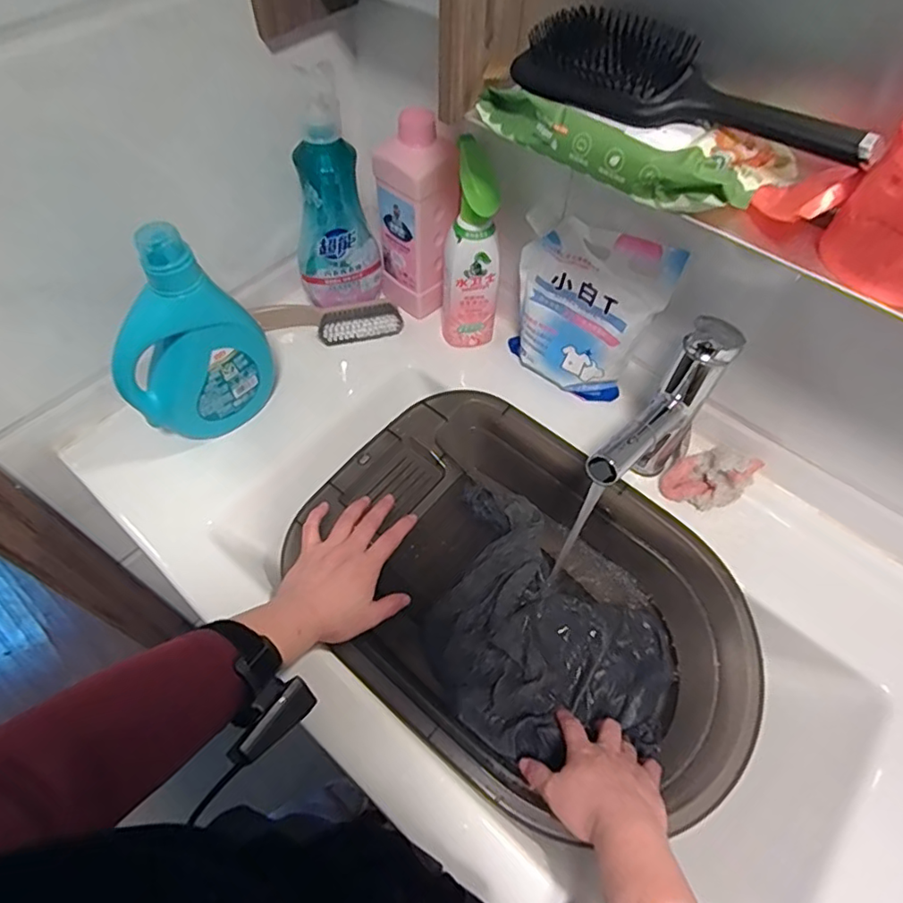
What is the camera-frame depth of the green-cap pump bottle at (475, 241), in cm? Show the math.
Opposite edges: (475, 138), (466, 347)
Actual size across the view ~ 23.9 cm
Apparent size = sqrt((475 - 466)**2 + (347 - 138)**2) = 209 px
Focal length ~ 570 px
Distance = focal length * actual size / apparent size = 570 * 23.9 / 209 = 65.2 cm
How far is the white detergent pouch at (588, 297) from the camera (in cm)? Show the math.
Opposite edges: (625, 233), (556, 386)
Actual size across the view ~ 18.3 cm
Apparent size = sqrt((625 - 556)**2 + (386 - 233)**2) = 168 px
Distance = focal length * actual size / apparent size = 570 * 18.3 / 168 = 62.1 cm
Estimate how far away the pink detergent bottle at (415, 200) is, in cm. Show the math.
Opposite edges: (415, 106), (415, 318)
Actual size across the view ~ 25.5 cm
Apparent size = 318 - 106 = 212 px
Distance = focal length * actual size / apparent size = 570 * 25.5 / 212 = 68.6 cm
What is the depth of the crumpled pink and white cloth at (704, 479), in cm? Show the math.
Opposite edges: (658, 479), (753, 479)
Actual size across the view ~ 10.2 cm
Apparent size = 753 - 658 = 95 px
Distance = focal length * actual size / apparent size = 570 * 10.2 / 95 = 61.2 cm
